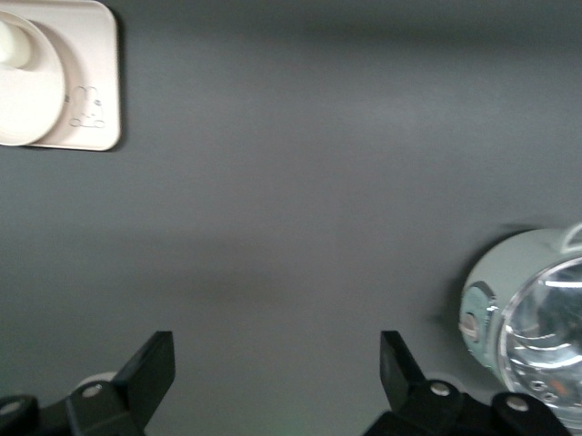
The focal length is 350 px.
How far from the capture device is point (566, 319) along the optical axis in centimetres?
52.5

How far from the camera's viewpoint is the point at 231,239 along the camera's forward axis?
1.924 ft

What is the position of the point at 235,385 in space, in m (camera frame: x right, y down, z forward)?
(-0.107, 0.305, 0.641)

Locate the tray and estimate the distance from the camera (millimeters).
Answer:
(95, 82), 550 millimeters

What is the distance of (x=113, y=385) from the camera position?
0.115 meters

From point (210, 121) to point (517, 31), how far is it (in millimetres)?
465

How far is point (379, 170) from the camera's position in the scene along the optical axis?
546 millimetres

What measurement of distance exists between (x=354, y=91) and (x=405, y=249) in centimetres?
26.0

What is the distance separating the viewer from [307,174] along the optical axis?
556mm

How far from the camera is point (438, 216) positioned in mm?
554

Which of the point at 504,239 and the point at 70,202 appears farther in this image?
the point at 70,202

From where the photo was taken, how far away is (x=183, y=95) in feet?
1.792

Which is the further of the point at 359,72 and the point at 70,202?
the point at 70,202

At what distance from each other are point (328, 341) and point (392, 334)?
49.8cm

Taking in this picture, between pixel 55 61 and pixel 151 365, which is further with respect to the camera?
pixel 55 61

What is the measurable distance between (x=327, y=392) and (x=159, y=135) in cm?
53.0

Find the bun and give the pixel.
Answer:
(11,41)

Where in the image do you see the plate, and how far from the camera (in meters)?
[32,95], 0.561 meters

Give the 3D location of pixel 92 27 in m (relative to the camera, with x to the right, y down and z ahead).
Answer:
(-0.309, -0.295, 0.535)

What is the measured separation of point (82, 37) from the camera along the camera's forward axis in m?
0.539
